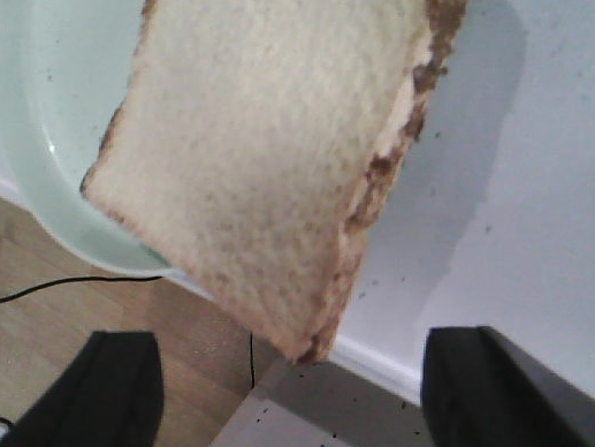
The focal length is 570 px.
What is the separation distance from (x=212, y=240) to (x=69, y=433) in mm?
99

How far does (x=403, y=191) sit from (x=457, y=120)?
0.091ft

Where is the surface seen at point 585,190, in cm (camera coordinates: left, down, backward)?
(-8.0, -0.9, -16.1)

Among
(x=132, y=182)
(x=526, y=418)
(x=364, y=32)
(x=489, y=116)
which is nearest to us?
(x=526, y=418)

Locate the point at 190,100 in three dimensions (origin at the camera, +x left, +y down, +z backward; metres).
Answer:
(0.035, -0.040, -0.185)

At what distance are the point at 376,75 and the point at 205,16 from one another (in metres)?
0.07

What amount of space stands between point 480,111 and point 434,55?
40mm

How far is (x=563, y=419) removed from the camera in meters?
0.08

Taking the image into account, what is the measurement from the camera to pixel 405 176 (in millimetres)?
186

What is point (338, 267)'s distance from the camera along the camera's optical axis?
15.2cm

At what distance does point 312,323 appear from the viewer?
155 mm

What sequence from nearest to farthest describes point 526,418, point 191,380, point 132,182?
point 526,418, point 132,182, point 191,380

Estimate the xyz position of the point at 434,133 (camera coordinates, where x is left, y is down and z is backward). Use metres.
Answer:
(-0.043, -0.029, -0.181)

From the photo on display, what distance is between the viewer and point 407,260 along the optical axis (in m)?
0.19

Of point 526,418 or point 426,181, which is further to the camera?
point 426,181

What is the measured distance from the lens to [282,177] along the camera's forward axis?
0.535 ft

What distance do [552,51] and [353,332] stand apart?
107 mm

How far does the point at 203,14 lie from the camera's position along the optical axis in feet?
0.60

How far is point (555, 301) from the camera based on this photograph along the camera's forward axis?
166 millimetres

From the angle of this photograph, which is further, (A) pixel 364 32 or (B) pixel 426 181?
(B) pixel 426 181

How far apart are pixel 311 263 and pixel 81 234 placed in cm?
13.7

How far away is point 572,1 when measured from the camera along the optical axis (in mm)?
162
